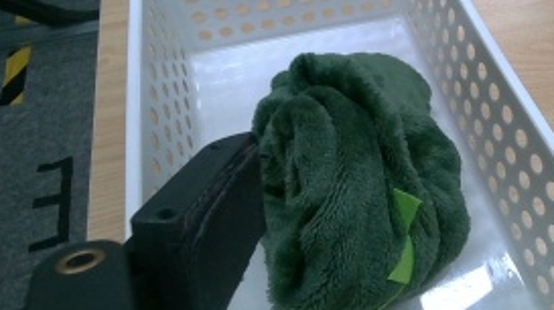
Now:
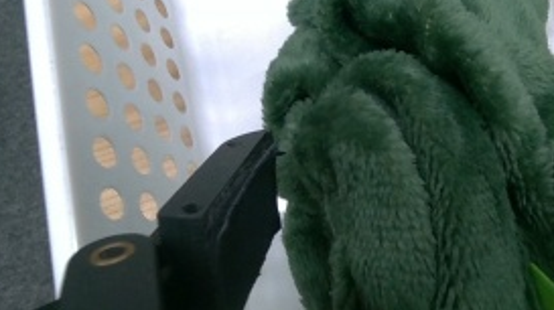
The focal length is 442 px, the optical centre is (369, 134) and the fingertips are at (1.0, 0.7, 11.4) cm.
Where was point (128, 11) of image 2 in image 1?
[170, 81]
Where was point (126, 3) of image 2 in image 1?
[170, 75]
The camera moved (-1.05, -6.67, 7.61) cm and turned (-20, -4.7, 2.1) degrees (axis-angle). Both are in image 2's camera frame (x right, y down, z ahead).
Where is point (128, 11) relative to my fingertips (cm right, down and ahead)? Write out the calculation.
Match in image 1: (170, 81)
Lens distortion: small
Without the rotation = (170, 81) rotated by (20, 4.7, -2.1) degrees = (189, -77)
Disparity in y = -77 - 11 = -88 px
Pixels from centre = -77 - 134 = -211 px
Depth = (focal length · move down - pixels from centre · move ahead) / disparity = (442 · (-6.67) - (-211) · 7.61) / (-88) = (-2948.14 - (-1605.71)) / (-88) = -1342.43 / (-88) = 15.3 cm
Right of the camera = (x - centre x) · depth / focal length = (128 - 369) · 15.3 / 442 = -8.3 cm
Down from the camera = (y - centre y) · depth / focal length = (11 - 134) · 15.3 / 442 = -4.3 cm
Offset = (right, down, depth) - fingertips = (-8.3, -4.3, 15.3) - (1.0, 0.7, 11.4) = (-9.3, -5.0, 3.9) cm
Between the fingers? no
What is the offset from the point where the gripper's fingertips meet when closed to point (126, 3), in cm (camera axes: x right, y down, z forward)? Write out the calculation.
Match in image 1: (170, 75)
Lens distortion: small
Without the rotation = (170, 75) rotated by (20, 4.7, -2.1) degrees = (188, -84)
Disparity in y = -84 - 3 = -87 px
Pixels from centre = -84 - 134 = -218 px
Depth = (focal length · move down - pixels from centre · move ahead) / disparity = (442 · (-6.67) - (-218) · 7.61) / (-87) = (-2948.14 - (-1658.98)) / (-87) = -1289.16 / (-87) = 14.8 cm
Right of the camera = (x - centre x) · depth / focal length = (126 - 369) · 14.8 / 442 = -8.1 cm
Down from the camera = (y - centre y) · depth / focal length = (3 - 134) · 14.8 / 442 = -4.4 cm
Offset = (right, down, depth) - fingertips = (-8.1, -4.4, 14.8) - (1.0, 0.7, 11.4) = (-9.1, -5.1, 3.4) cm
Between the fingers? no
